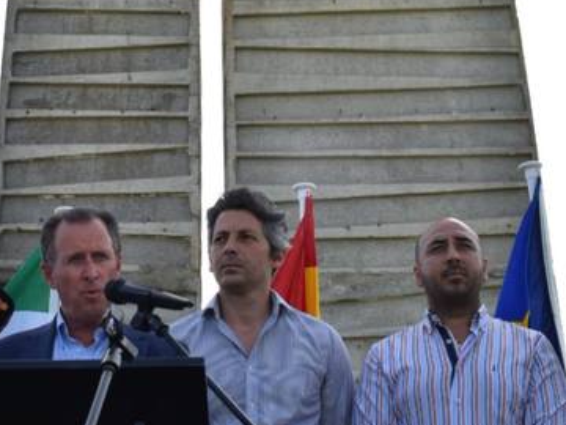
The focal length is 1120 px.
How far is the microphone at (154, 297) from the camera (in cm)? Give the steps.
Edge pixels: (105, 287), (190, 308)
Actual size parallel to the image plane ≈ 20.7 cm
Size in the image = sqrt((190 - 105)^2 + (308 - 287)^2) = 88 px
Depth = focal length * actual size / size in the image = 1120 * 20.7 / 88 = 263.5 cm
